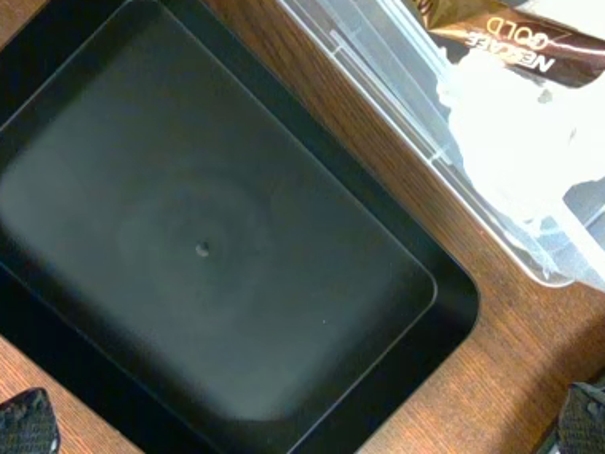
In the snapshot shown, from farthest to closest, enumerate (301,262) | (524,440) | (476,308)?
(524,440) → (301,262) → (476,308)

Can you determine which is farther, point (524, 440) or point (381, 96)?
point (524, 440)

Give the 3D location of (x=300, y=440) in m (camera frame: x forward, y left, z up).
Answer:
(0.318, 0.001, -0.132)

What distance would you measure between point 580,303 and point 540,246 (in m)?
0.054

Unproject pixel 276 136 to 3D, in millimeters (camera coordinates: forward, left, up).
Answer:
(299, 15, 52)

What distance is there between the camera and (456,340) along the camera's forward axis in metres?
0.287

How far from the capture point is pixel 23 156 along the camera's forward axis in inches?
11.24

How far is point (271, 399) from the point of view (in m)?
0.314

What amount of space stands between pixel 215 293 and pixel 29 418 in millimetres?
217

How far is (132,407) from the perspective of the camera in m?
0.293

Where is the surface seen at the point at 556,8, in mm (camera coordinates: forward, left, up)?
(293, -146, 125)

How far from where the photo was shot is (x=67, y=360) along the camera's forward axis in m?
0.282

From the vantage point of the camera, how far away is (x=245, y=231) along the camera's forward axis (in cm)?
30.3

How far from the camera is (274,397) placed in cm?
31.4

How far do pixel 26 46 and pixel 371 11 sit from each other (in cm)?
16.8

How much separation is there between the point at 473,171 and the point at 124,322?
222 mm

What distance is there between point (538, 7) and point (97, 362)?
32.5 centimetres

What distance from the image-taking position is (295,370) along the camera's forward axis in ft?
1.029

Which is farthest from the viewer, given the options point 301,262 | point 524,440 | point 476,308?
point 524,440

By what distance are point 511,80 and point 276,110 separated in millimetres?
135

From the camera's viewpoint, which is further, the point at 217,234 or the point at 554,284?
the point at 554,284

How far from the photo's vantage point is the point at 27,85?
0.902 ft
